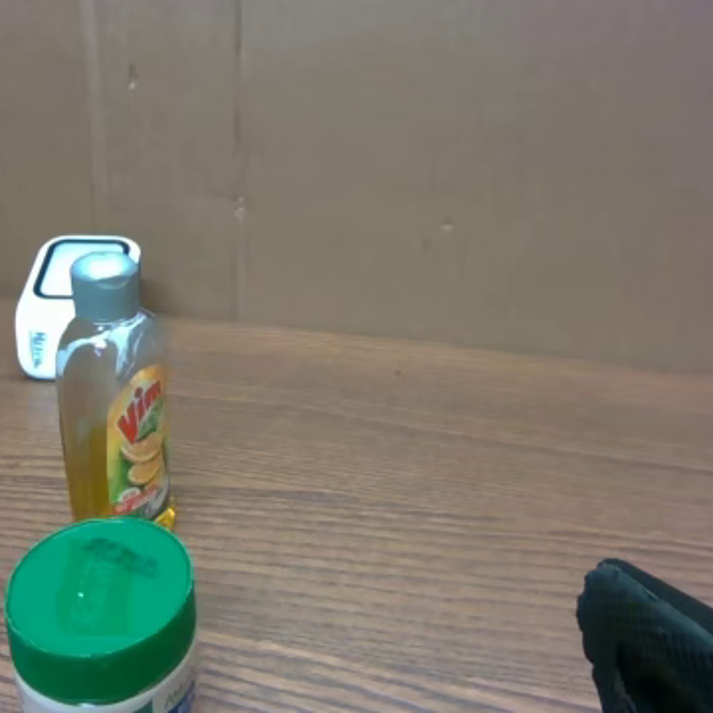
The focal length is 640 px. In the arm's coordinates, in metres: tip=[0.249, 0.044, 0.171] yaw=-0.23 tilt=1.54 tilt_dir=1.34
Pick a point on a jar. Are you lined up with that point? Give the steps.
Jar: at (98, 601)
Spot straight below the gripper: below the image
Gap right in the image ≈ -0.057 m
Gap up in the image ≈ 0.085 m
Image right, in the arm's axes = (cos(yaw), sin(yaw)) = (cos(-0.23), sin(-0.23)) = (0.974, -0.228)
Image up, in the arm's axes = (-sin(yaw), cos(yaw)) = (0.228, 0.974)
Move = gap right · image right + gap up · image up = -0.057 · (0.974, -0.228) + 0.085 · (0.228, 0.974) = (-0.036, 0.096) m
Target = tip + move = (0.249, 0.044) + (-0.036, 0.096) = (0.213, 0.140) m
Length of the move = √((-0.036)² + 0.096²) = 0.103 m
Lined up (within 0.02 m)? 0.103 ≥ 0.02, so no
